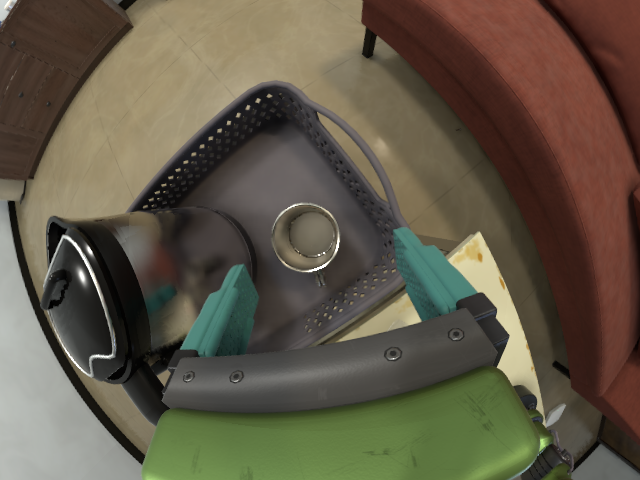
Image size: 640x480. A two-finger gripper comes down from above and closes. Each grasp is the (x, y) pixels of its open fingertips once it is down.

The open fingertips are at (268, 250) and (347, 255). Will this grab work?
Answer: Yes

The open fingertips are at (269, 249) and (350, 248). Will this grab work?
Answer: Yes

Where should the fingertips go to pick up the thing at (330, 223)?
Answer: [[294, 202], [330, 265]]

